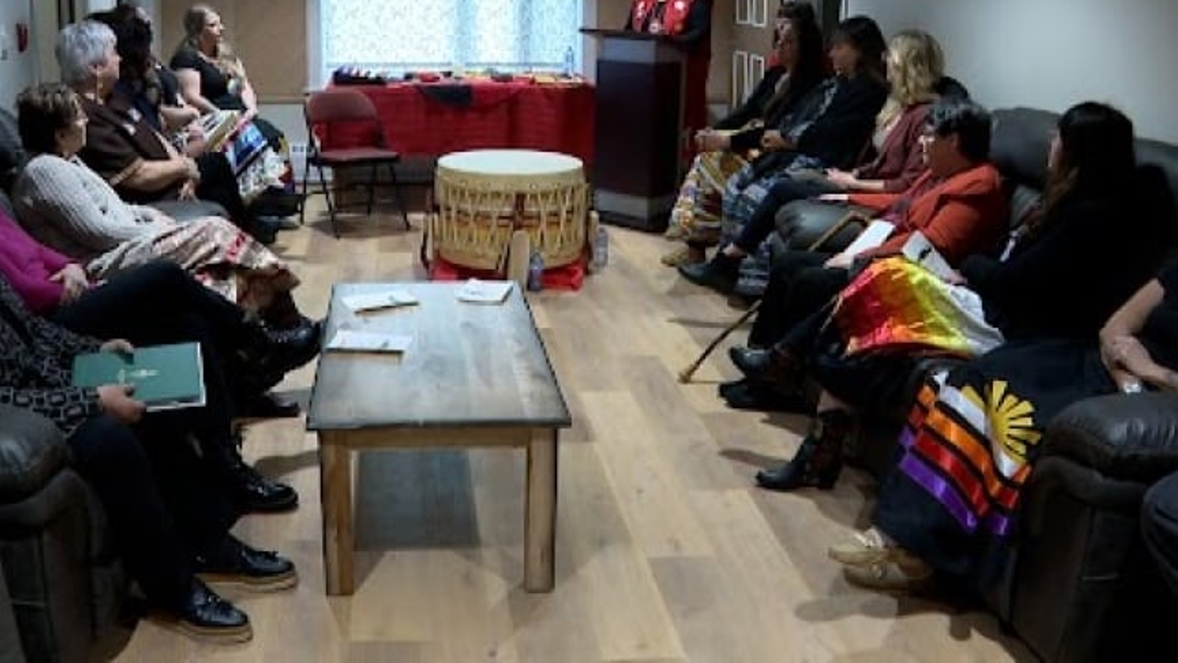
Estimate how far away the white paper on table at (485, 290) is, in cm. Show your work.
Endpoints: (456, 290), (511, 292)
Actual span ≈ 16.6 cm
Span in pixels = √((511 - 456)² + (292 - 290)²) = 55 px
Focal length ≈ 1320 px
Distance = focal length · actual span / span in pixels = 1320 · 16.6 / 55 = 398.4 cm
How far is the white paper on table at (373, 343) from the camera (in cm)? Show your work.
Endpoints: (329, 339), (410, 344)
Actual span ≈ 21.4 cm
Span in pixels = √((410 - 329)² + (344 - 339)²) = 81 px
Distance = focal length · actual span / span in pixels = 1320 · 21.4 / 81 = 348.7 cm
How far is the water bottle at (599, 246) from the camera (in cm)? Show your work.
Endpoints: (596, 219), (594, 273)
Actual span ≈ 25.8 cm
Span in pixels = √((596 - 594)² + (273 - 219)²) = 54 px
Distance = focal length · actual span / span in pixels = 1320 · 25.8 / 54 = 630.7 cm
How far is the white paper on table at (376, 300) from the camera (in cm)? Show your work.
Endpoints: (344, 304), (417, 297)
Actual span ≈ 21.6 cm
Span in pixels = √((417 - 344)² + (304 - 297)²) = 73 px
Distance = focal length · actual span / span in pixels = 1320 · 21.6 / 73 = 390.6 cm
